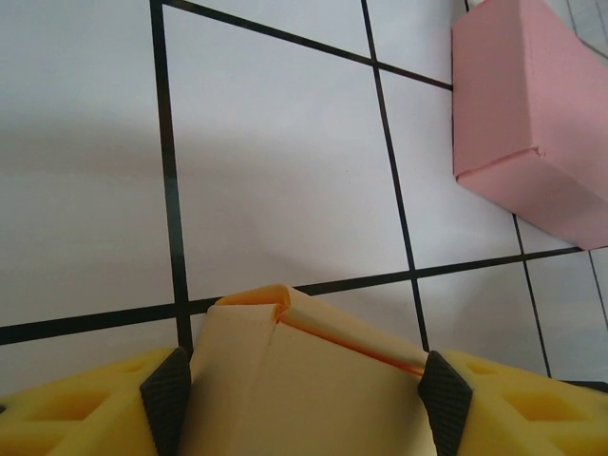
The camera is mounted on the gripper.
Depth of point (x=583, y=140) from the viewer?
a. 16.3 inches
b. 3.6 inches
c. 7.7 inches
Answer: c. 7.7 inches
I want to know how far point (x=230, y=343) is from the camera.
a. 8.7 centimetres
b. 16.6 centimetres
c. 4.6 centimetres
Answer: a. 8.7 centimetres
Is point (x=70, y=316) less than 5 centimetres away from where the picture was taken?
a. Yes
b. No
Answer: b. No
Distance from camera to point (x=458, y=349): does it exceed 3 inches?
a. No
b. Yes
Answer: b. Yes
